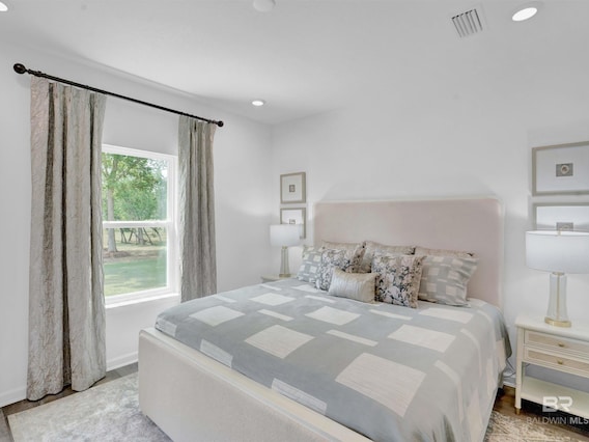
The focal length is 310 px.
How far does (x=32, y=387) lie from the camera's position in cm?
221

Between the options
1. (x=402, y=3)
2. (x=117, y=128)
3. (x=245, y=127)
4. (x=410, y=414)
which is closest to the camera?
(x=410, y=414)

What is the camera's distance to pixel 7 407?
214 cm

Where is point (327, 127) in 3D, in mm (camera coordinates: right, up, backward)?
(382, 1116, -3743)

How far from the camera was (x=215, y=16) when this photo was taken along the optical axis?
192cm

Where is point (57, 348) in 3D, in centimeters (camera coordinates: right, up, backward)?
(-180, -96, -229)

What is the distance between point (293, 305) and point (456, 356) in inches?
42.2

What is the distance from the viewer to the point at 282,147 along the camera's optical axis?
13.8 ft

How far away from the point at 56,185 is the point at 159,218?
103 centimetres

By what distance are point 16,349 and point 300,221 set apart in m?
2.92

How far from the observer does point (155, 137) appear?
3052 millimetres

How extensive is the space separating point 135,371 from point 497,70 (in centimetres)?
400

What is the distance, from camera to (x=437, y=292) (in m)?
2.46

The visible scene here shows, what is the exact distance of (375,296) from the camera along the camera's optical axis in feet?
8.20

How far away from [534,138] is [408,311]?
1.70m

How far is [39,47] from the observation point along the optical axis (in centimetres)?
225

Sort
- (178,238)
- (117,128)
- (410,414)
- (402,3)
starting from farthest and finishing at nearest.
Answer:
(178,238)
(117,128)
(402,3)
(410,414)

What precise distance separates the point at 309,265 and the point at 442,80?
2052 mm

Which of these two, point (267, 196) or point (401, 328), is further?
point (267, 196)

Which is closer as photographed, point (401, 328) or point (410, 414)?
point (410, 414)

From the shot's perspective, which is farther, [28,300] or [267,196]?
[267,196]

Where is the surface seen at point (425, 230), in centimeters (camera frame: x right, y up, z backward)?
(122, -9, -299)

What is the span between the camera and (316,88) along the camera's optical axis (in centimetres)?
305
